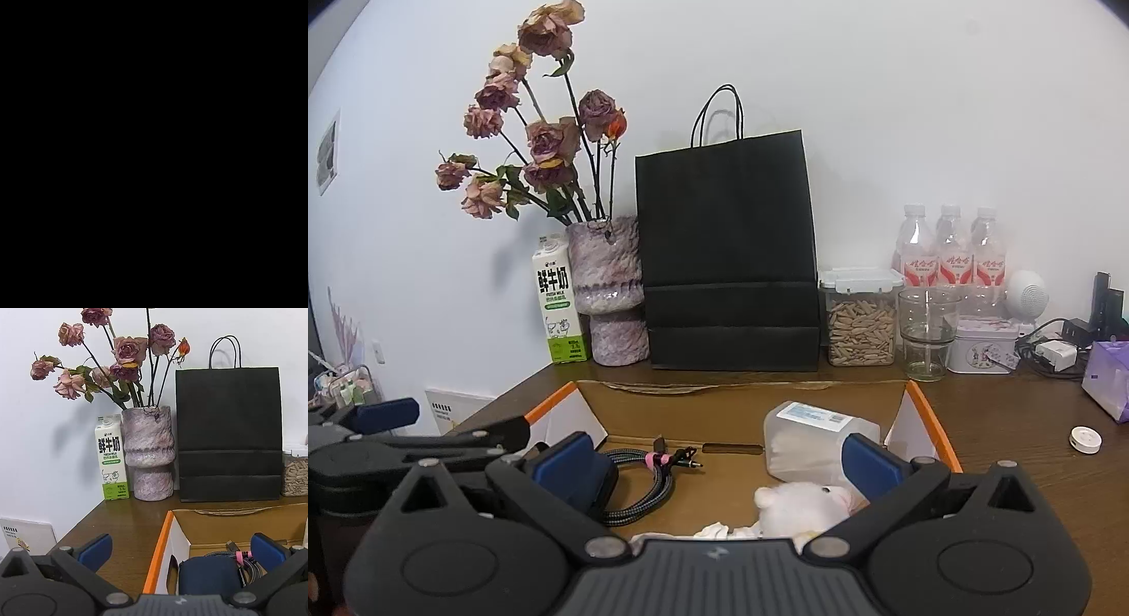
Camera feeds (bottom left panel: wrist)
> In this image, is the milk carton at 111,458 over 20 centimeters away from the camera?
yes
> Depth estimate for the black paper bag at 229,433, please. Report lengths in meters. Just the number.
0.490
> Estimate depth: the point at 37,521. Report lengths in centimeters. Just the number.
86.2
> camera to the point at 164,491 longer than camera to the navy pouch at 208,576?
yes
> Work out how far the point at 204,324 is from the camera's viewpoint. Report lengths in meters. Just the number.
0.540
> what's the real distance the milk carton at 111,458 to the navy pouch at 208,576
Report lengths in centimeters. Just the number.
44.3
